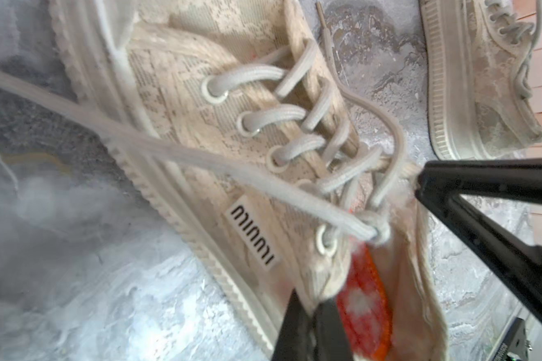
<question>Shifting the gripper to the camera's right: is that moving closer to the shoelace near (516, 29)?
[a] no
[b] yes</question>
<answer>[b]</answer>
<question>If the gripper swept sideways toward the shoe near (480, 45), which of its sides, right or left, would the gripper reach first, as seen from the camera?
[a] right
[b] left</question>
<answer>[b]</answer>
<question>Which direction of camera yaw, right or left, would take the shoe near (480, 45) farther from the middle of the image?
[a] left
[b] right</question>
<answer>[a]</answer>
